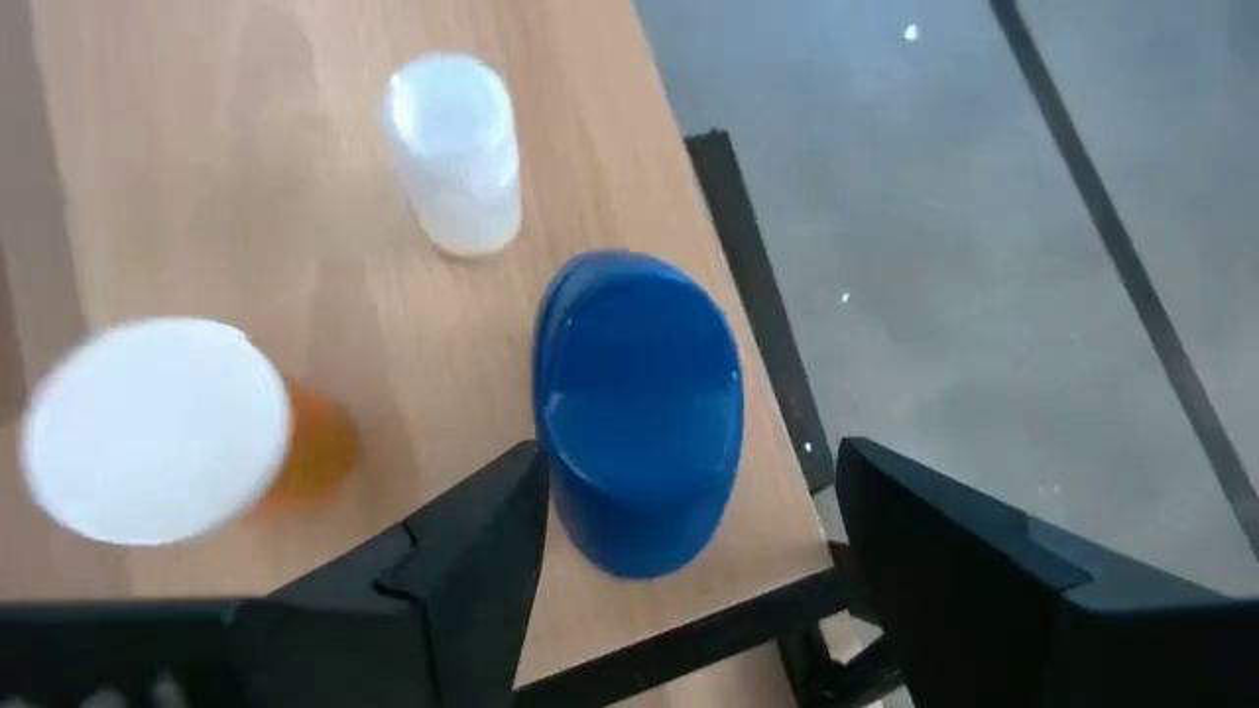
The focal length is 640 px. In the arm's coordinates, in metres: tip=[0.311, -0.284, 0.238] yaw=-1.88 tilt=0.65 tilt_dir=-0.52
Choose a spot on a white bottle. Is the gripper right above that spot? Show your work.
White bottle: at (447, 118)
Spot straight below the gripper: (698, 464)
Gap right in the picture: about -0.054 m
Gap up in the picture: about 0.084 m
Picture right, in the arm's axes = (cos(yaw), sin(yaw)) = (cos(-1.88), sin(-1.88)) = (-0.304, -0.953)
Picture up, in the arm's axes = (-sin(yaw), cos(yaw)) = (0.953, -0.304)
Move = gap right * picture right + gap up * picture up = -0.054 * (-0.304, -0.953) + 0.084 * (0.953, -0.304) = (0.096, 0.026) m
Target = tip + move = (0.311, -0.284) + (0.096, 0.026) = (0.407, -0.258) m
Length of the move = sqrt(0.096^2 + 0.026^2) = 0.099 m
Lined up (within 0.02 m)? 0.099 >= 0.02, so no
